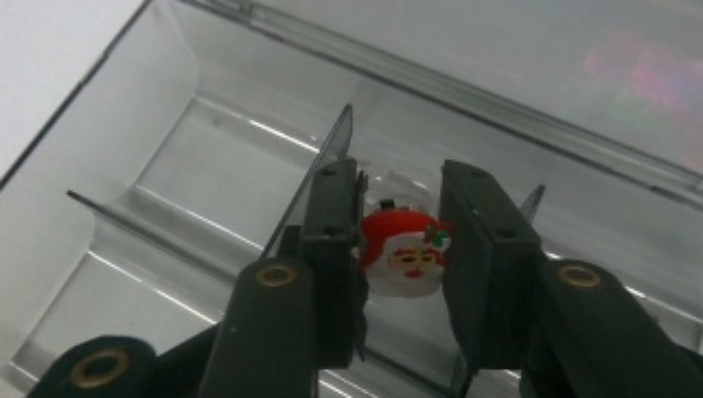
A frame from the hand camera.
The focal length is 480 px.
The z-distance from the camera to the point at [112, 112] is 137 mm.
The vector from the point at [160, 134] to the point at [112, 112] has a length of 25 mm.
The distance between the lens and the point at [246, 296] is 65 mm.
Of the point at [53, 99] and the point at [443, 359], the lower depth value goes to the point at [443, 359].
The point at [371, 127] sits 160 mm from the camera.
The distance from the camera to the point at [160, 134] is 161 mm.
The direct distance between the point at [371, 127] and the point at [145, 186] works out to 78 mm.
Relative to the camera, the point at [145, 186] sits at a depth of 159 mm.
